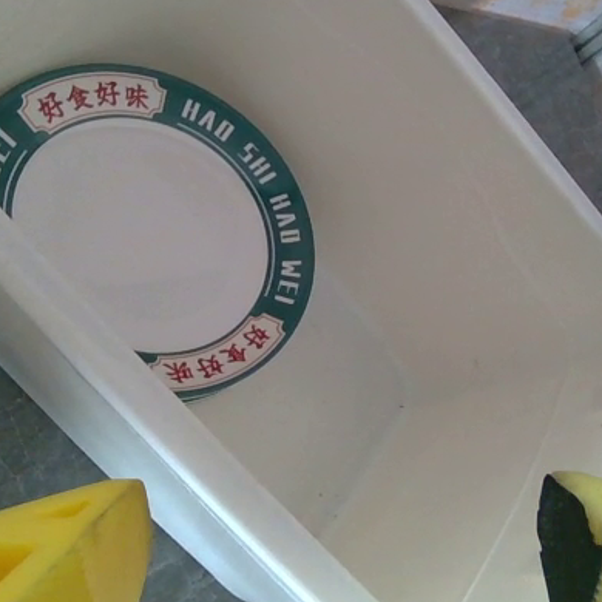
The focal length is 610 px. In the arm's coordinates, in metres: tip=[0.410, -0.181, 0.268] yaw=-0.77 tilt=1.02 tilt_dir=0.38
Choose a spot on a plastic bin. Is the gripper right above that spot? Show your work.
Plastic bin: pixel (499, 233)
Going straight down, the gripper lands at: (53, 546)
Error right in the image ≈ 0.172 m
Error up in the image ≈ 0.153 m
Image right, in the arm's axes = (cos(yaw), sin(yaw)) = (cos(-0.77), sin(-0.77)) = (0.718, -0.696)
Image up, in the arm's axes = (-sin(yaw), cos(yaw)) = (0.696, 0.718)
Move = error right × image right + error up × image up = 0.172 × (0.718, -0.696) + 0.153 × (0.696, 0.718) = (0.230, -0.010) m
New position = tip + move = (0.410, -0.181) + (0.230, -0.010) = (0.640, -0.191) m
Length of the move = √(0.230² + (-0.010)²) = 0.230 m
Lined up (within 0.02 m)? 0.230 ≥ 0.02, so no
